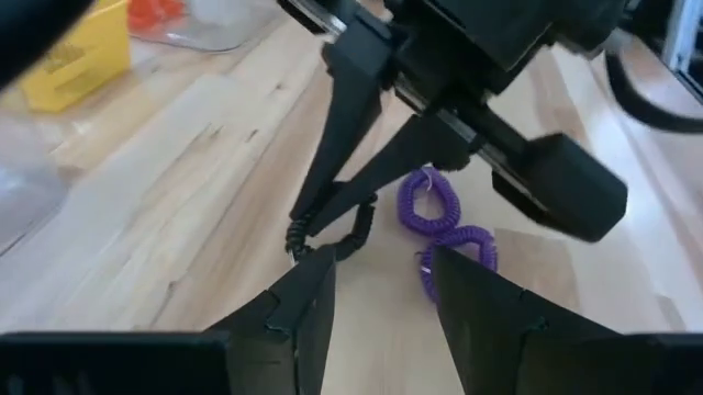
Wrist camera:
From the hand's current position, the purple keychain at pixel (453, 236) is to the right.
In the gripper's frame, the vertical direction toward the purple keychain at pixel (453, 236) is down.
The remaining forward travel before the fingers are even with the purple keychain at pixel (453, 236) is 92mm.
